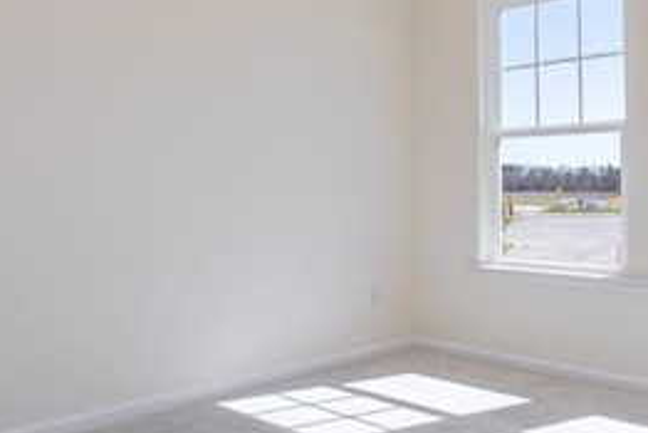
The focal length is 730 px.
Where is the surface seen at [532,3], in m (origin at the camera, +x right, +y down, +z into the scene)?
(1.25, -1.27, 4.15)

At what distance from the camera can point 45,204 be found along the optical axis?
11.6 ft

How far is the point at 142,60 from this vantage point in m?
3.74

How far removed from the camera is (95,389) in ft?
12.0

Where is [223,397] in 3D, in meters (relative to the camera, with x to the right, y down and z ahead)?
(-0.46, 0.90, 3.96)

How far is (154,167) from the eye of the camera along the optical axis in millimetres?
3804

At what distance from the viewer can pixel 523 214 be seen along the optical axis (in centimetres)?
432

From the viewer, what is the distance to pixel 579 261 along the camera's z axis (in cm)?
399

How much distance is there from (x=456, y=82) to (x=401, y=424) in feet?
7.14

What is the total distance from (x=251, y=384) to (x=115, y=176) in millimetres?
1290

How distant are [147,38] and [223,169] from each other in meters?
0.75

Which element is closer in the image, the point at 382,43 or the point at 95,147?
the point at 95,147

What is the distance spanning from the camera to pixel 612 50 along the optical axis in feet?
12.2

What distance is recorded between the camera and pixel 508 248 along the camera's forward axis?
4.41 m

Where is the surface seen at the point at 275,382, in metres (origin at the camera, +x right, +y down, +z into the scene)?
(-0.22, 0.89, 4.18)

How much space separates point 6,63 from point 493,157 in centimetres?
257

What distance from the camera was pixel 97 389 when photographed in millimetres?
3676

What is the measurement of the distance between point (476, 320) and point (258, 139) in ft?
5.52

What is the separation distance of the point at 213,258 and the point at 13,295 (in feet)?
3.00

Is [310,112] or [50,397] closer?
[50,397]
